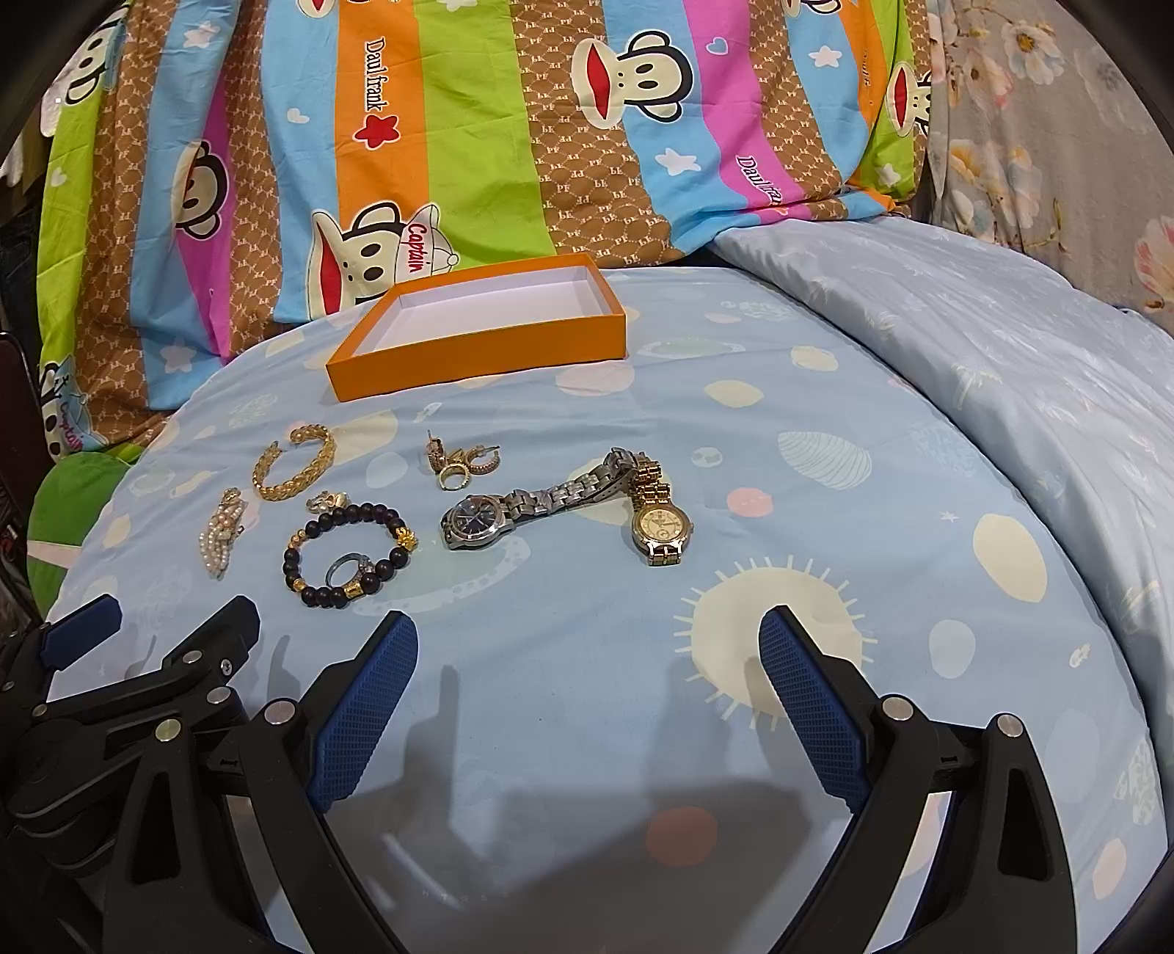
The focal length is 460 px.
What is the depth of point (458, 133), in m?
0.474
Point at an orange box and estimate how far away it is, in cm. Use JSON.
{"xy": [495, 306], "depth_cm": 40.3}
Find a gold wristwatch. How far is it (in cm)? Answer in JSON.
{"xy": [662, 531], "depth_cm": 17.3}
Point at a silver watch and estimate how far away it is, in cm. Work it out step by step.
Position in the image: (478, 518)
Endpoints: (442, 532), (633, 469)
Size in the image = sqrt((633 - 442)^2 + (532 - 469)^2) = 201 px
True size ≈ 8.6 cm
Depth = focal length * true size / size in the image = 460 * 8.6 / 201 = 19.7 cm
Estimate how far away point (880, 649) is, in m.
0.129
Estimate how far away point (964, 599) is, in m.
0.136
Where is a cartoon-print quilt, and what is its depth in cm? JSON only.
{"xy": [291, 160], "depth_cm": 40.0}
